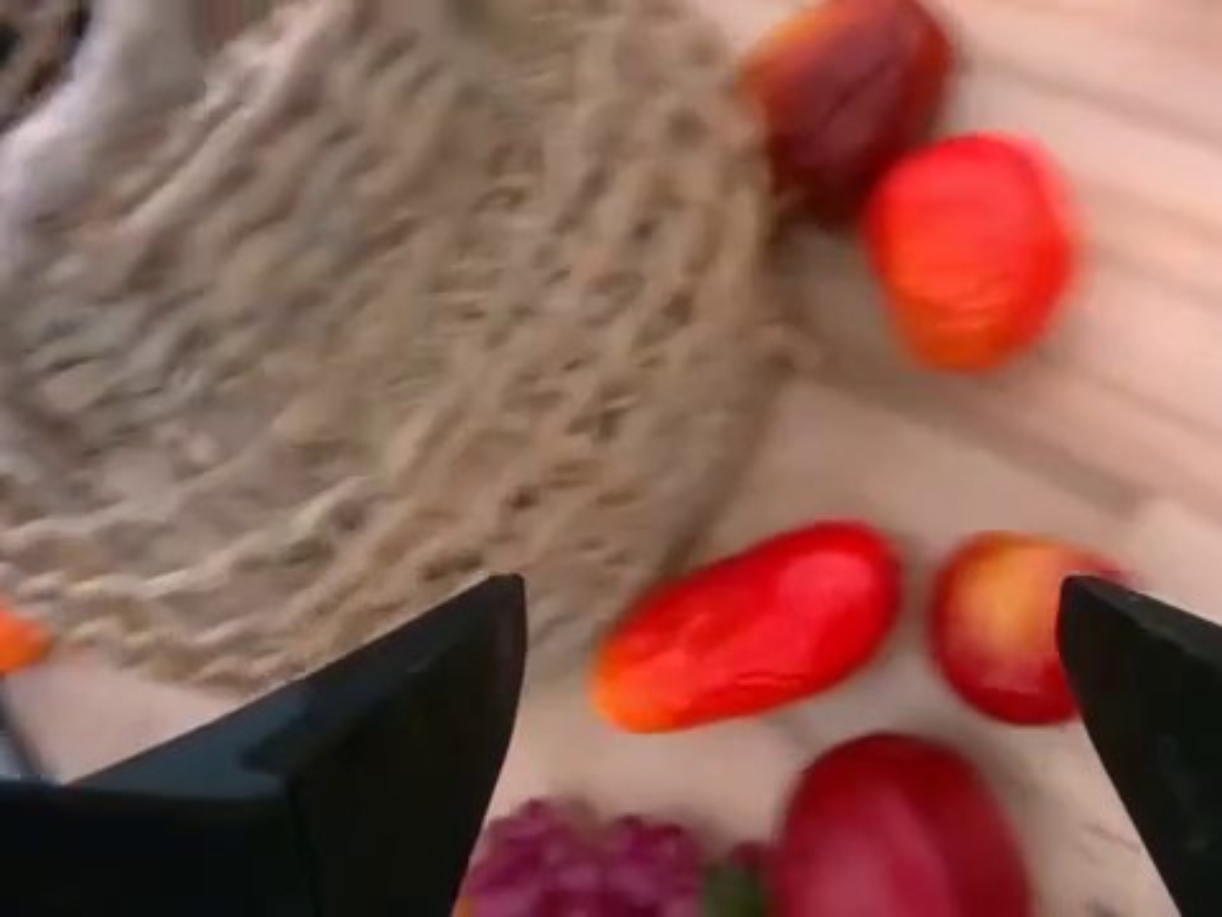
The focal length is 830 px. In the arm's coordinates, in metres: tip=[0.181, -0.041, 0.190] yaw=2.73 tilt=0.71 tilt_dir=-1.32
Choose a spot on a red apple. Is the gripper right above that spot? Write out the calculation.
Red apple: at (996, 602)
Where the gripper would land: (1001, 609)
Offset right in the picture ≈ -0.002 m
Offset up in the picture ≈ 0.001 m
Picture right, in the arm's axes = (cos(yaw), sin(yaw)) = (cos(2.73), sin(2.73)) = (-0.916, 0.400)
Picture up, in the arm's axes = (-sin(yaw), cos(yaw)) = (-0.400, -0.916)
Move = offset right * picture right + offset up * picture up = -0.002 * (-0.916, 0.400) + 0.001 * (-0.400, -0.916) = (0.001, -0.002) m
Target = tip + move = (0.181, -0.041) + (0.001, -0.002) = (0.182, -0.043) m
Distance to move = sqrt(0.001^2 + (-0.002)^2) = 0.002 m
Lined up (within 0.02 m)? 0.002 < 0.02, so yes
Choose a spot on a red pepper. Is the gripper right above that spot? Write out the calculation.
Red pepper: at (752, 632)
Where the gripper would land: (1001, 609)
Offset right in the picture ≈ -0.077 m
Offset up in the picture ≈ -0.008 m
Picture right, in the arm's axes = (cos(yaw), sin(yaw)) = (cos(2.73), sin(2.73)) = (-0.916, 0.400)
Picture up, in the arm's axes = (-sin(yaw), cos(yaw)) = (-0.400, -0.916)
Move = offset right * picture right + offset up * picture up = -0.077 * (-0.916, 0.400) + (-0.008) * (-0.400, -0.916) = (0.074, -0.023) m
Target = tip + move = (0.181, -0.041) + (0.074, -0.023) = (0.255, -0.064) m
Distance to move = sqrt(0.074^2 + (-0.023)^2) = 0.077 m
Lined up (within 0.02 m)? 0.077 >= 0.02, so no
